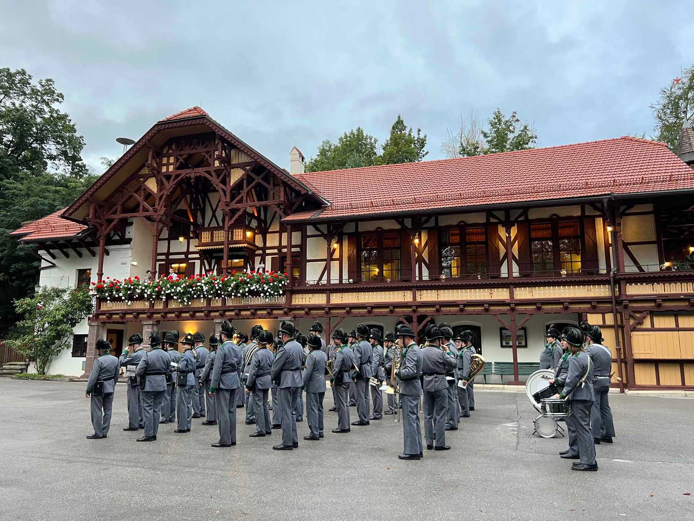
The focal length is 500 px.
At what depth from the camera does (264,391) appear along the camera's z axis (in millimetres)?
9664

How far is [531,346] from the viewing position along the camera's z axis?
1973cm

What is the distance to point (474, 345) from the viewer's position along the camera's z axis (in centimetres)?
2059

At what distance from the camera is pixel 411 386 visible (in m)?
7.80

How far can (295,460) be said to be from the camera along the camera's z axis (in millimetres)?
7570

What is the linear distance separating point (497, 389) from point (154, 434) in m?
12.4

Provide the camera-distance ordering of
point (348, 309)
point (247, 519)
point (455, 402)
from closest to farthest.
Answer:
point (247, 519) → point (455, 402) → point (348, 309)

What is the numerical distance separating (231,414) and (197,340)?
3292mm

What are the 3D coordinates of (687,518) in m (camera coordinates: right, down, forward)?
(3.51, 2.66, 5.12)

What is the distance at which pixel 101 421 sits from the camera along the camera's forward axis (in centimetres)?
950

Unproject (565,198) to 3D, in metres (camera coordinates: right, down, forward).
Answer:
(7.95, -2.25, 18.08)

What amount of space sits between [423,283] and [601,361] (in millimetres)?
11273

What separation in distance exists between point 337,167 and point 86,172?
73.2ft

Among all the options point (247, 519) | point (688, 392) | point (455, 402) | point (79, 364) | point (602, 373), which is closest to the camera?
point (247, 519)

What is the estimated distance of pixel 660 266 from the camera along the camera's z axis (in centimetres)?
1816

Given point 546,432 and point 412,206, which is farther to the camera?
point 412,206

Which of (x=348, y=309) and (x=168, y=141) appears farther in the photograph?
(x=168, y=141)

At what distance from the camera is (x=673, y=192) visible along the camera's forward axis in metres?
16.8

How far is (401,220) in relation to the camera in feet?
68.9

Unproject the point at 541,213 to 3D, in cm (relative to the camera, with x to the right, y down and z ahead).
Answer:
(795, -191, 2023)

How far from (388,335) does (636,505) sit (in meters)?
7.04

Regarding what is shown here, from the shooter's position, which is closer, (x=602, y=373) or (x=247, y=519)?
(x=247, y=519)

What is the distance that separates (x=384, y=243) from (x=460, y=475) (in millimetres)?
15848
